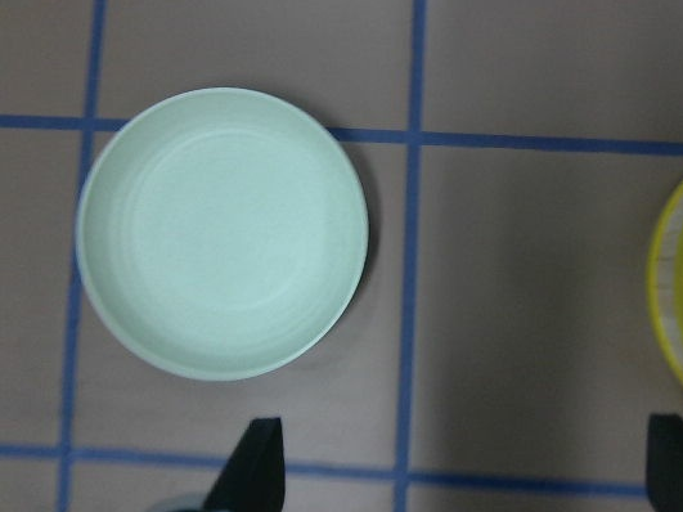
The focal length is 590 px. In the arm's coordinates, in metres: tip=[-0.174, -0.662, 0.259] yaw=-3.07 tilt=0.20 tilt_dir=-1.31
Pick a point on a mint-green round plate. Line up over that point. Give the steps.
Mint-green round plate: pixel (221, 236)
Where the gripper would land: (448, 330)
Error right in the picture ≈ -0.162 m
Error up in the picture ≈ 0.069 m
Picture right, in the arm's axes = (cos(yaw), sin(yaw)) = (cos(-3.07), sin(-3.07)) = (-0.997, -0.072)
Picture up, in the arm's axes = (-sin(yaw), cos(yaw)) = (0.072, -0.997)
Move = error right × picture right + error up × picture up = -0.162 × (-0.997, -0.072) + 0.069 × (0.072, -0.997) = (0.166, -0.057) m
Goal = tip + move = (-0.174, -0.662) + (0.166, -0.057) = (-0.008, -0.719) m
Length of the move = √(0.166² + (-0.057)²) = 0.176 m
Lined up before moving (within 0.02 m)? 0.176 ≥ 0.02, so no
